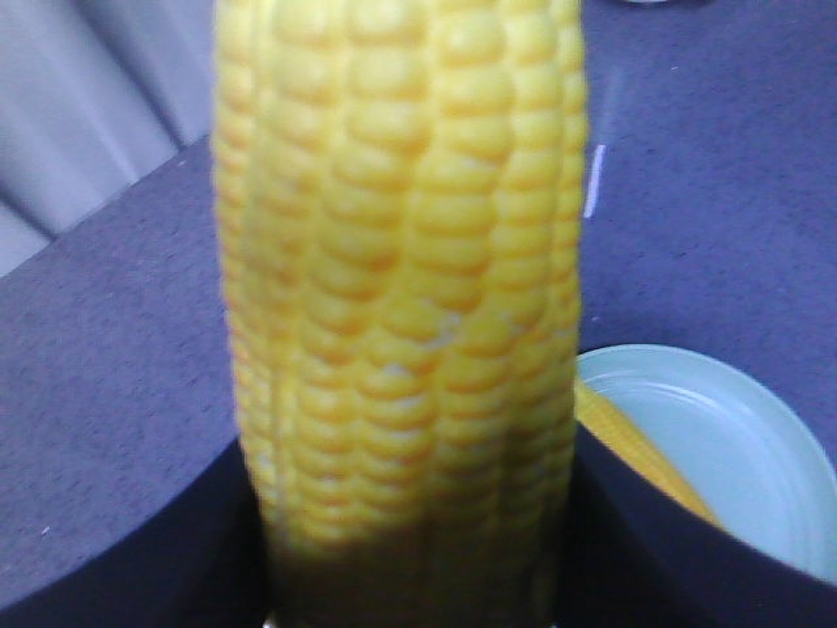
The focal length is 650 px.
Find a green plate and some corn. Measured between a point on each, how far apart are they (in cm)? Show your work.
Green plate: at (736, 441), depth ≈ 40.0 cm
Corn: at (399, 140), depth ≈ 6.8 cm
Difference in the image plane ≈ 23.3 cm
Depth difference = 40.0 − 6.8 = 33.2 cm
Total distance = √(difference in the image plane² + depth difference²) = √(23.3² + 33.2²) = 40.6 cm
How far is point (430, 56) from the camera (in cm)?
6.6
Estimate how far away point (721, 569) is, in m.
0.068
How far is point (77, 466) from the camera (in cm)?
43.8
